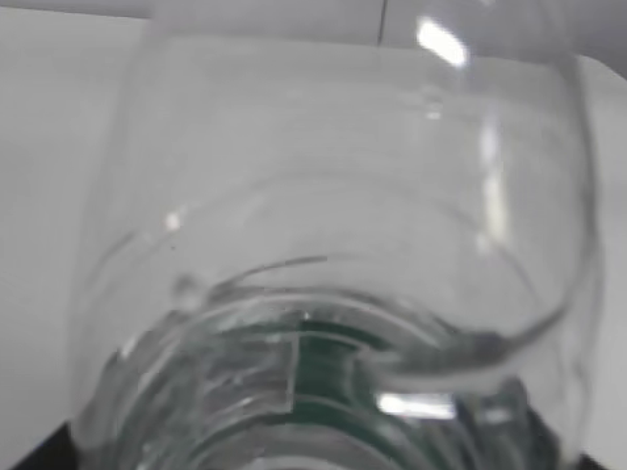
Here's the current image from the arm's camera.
further back: the spot at pixel (x=28, y=427) or the spot at pixel (x=49, y=143)	the spot at pixel (x=49, y=143)
the spot at pixel (x=12, y=226) depth estimate	29.4 centimeters
the spot at pixel (x=62, y=256) z distance from camera	27.7 centimeters
foreground pick, the spot at pixel (x=617, y=37) vs the spot at pixel (x=41, y=68)	the spot at pixel (x=41, y=68)
depth to the spot at pixel (x=57, y=95)	42.5 centimeters
spatial distance the spot at pixel (x=49, y=143) to the spot at pixel (x=41, y=68)	12.6 centimeters
distance between the spot at pixel (x=62, y=256) and the spot at pixel (x=617, y=37)	55.4 centimeters
